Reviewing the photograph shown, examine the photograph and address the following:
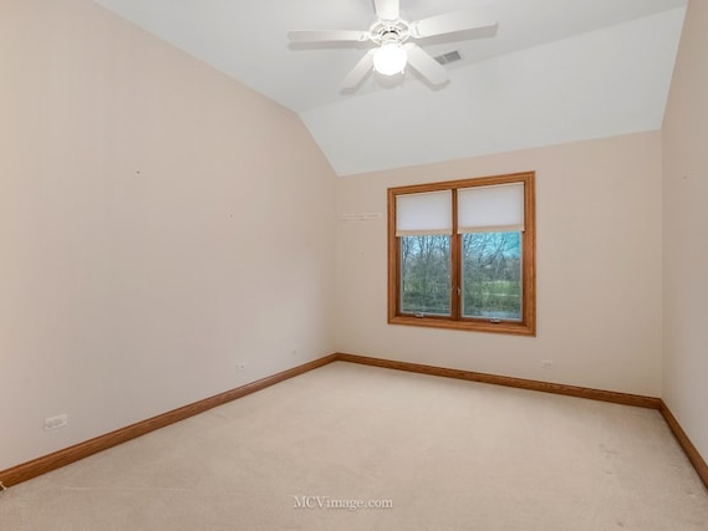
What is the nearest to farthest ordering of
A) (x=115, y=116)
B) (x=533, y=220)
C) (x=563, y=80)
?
(x=115, y=116) < (x=563, y=80) < (x=533, y=220)

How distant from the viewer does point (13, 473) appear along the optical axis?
86.1 inches

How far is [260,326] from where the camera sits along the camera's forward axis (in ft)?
13.2

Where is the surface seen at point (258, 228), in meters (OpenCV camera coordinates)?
(-1.03, -0.40, 4.01)

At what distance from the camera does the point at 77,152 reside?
2.55 metres

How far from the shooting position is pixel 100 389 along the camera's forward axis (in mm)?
2651

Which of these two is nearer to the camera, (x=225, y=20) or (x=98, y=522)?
(x=98, y=522)

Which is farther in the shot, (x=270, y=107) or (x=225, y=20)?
(x=270, y=107)

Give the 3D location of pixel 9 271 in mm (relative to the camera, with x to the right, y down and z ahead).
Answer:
(-2087, 38, 2217)

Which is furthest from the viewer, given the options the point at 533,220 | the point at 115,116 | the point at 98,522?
the point at 533,220

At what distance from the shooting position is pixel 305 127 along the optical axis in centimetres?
471

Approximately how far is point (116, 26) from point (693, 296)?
14.7ft

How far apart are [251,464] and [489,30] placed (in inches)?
139

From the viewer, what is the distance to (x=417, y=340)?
15.3 feet

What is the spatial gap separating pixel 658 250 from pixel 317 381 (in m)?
3.59

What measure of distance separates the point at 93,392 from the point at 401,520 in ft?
7.31

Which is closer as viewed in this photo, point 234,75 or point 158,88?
point 158,88

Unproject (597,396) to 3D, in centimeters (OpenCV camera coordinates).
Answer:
(235, 126, 370)

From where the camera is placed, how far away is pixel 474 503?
2.10 metres

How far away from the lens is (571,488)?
2.25 m

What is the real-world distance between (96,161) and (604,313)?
4558 millimetres

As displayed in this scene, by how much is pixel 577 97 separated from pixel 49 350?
15.2 feet

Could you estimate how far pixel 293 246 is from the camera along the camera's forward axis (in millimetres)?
4500
